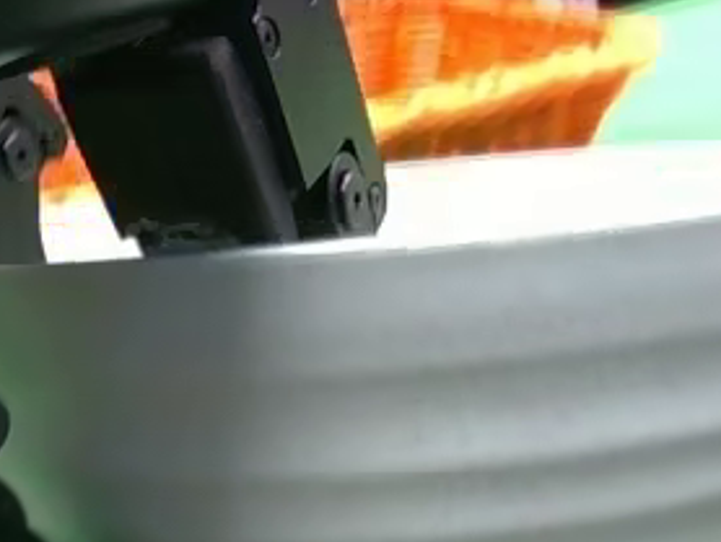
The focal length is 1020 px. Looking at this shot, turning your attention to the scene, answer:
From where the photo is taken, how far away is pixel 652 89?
0.561 meters

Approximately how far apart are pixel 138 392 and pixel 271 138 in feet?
0.100

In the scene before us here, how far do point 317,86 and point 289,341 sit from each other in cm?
3.1

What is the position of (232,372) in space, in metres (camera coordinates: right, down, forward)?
(-0.012, 0.009, 0.094)

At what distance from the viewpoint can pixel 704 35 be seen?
642mm

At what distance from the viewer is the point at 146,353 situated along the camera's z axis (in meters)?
0.095

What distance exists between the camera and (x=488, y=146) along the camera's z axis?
1.100 feet

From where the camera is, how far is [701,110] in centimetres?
52.0

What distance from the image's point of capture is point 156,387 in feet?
0.314

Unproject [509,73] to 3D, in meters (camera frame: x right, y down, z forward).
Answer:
(0.047, -0.063, 0.333)

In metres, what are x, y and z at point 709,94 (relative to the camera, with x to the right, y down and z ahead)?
(0.177, -0.090, 0.538)

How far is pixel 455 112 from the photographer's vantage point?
0.321 metres

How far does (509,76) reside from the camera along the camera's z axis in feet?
1.088

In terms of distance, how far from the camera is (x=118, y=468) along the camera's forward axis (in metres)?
0.100
